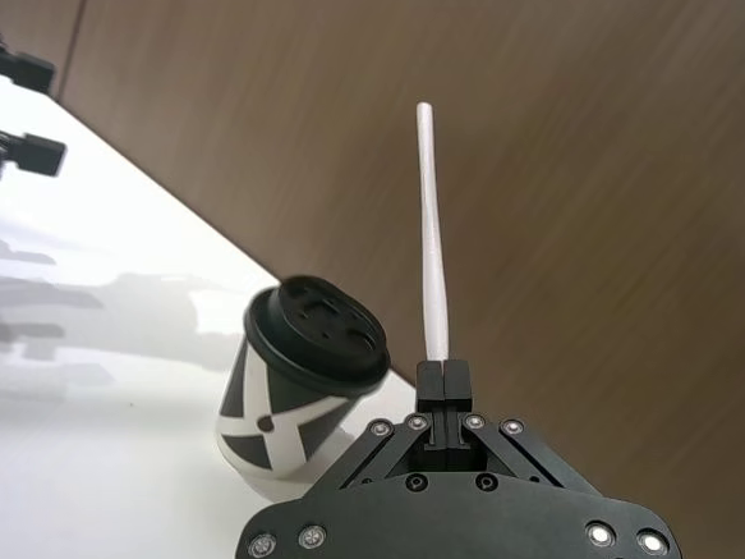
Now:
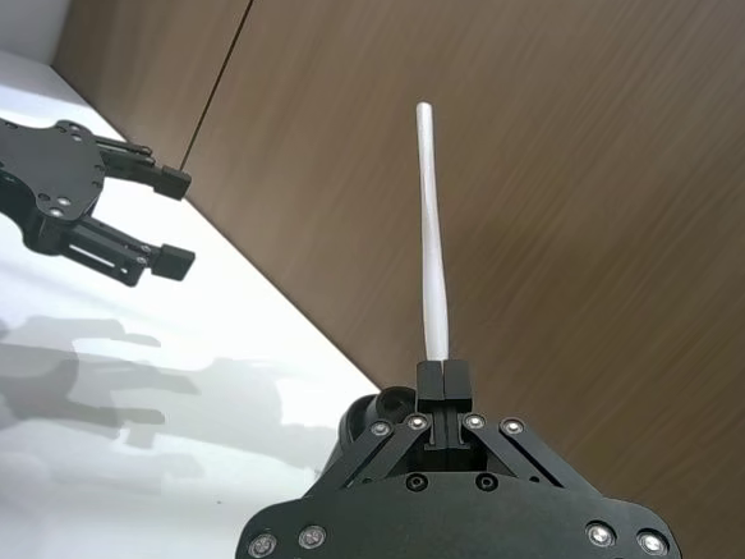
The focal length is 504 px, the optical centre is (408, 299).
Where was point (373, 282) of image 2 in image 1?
[285, 188]
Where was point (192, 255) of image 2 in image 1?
[61, 146]
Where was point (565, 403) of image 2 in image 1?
[479, 291]
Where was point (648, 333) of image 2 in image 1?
[552, 216]
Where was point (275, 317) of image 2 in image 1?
[186, 233]
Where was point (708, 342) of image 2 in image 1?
[606, 219]
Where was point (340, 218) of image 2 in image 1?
[244, 122]
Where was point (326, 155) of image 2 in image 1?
[222, 53]
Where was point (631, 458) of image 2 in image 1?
[541, 337]
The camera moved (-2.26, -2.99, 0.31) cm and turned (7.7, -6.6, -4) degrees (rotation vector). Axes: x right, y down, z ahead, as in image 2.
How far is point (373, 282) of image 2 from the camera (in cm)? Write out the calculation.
In image 1: (285, 188)
Lens distortion: small
Without the rotation = (285, 188) rotated by (-7.7, 6.6, 4) degrees = (352, 253)
Disparity in y = 253 - 282 = -29 px
Pixels from centre = 253 - 299 = -46 px
Depth = (focal length * move down - pixels from centre * move ahead) / disparity = (504 * (-2.99) - (-46) * 0.31) / (-29) = (-1506.96 - (-14.26)) / (-29) = -1492.7 / (-29) = 51.5 cm
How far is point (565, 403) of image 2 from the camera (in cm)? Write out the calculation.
In image 1: (479, 291)
Lens distortion: small
Without the rotation = (479, 291) rotated by (-7.7, 6.6, 4) degrees = (538, 367)
Disparity in y = 367 - 403 = -36 px
Pixels from centre = 367 - 299 = 68 px
Depth = (focal length * move down - pixels from centre * move ahead) / disparity = (504 * (-2.99) - 68 * 0.31) / (-36) = (-1506.96 - 21.08) / (-36) = -1528.04 / (-36) = 42.4 cm
